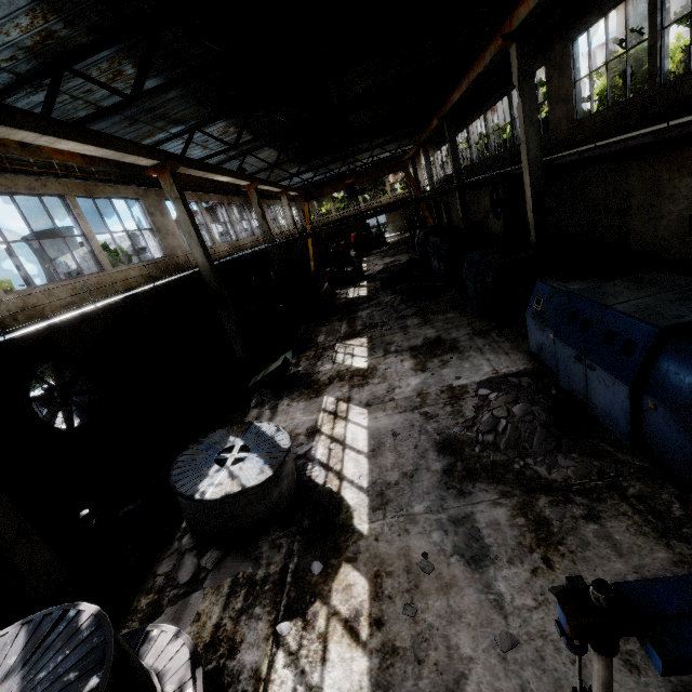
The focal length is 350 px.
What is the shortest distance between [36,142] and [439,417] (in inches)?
427

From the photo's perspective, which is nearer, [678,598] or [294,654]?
[678,598]

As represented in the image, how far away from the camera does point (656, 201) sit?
417 inches

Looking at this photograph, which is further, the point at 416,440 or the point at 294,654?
the point at 416,440

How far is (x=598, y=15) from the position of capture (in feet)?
36.0

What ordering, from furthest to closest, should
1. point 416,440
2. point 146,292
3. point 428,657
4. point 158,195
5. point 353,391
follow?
point 158,195, point 146,292, point 353,391, point 416,440, point 428,657

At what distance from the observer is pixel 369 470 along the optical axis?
631 cm

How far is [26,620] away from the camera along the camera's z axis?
3.21 m

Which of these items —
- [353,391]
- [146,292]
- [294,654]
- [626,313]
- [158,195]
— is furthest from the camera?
[158,195]

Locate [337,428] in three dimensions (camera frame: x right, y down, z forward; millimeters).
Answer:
(-185, 1884, 7879)

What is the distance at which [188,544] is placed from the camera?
5.73 metres

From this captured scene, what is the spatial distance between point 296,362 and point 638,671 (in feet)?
35.4

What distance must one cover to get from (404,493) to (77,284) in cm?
1185

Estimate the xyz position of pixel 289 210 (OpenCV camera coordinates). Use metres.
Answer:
(-4.99, -11.93, 30.42)

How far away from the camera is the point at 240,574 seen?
16.7ft

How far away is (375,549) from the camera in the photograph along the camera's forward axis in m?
4.82

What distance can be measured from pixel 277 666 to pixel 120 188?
1675cm

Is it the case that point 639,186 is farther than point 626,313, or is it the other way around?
point 639,186

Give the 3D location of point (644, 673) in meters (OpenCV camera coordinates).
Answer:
(2.59, 2.83, 3.00)

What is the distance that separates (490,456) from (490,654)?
111 inches

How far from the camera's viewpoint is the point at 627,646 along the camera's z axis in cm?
319

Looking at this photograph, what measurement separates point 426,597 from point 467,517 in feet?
4.04

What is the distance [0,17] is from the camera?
6.62 meters
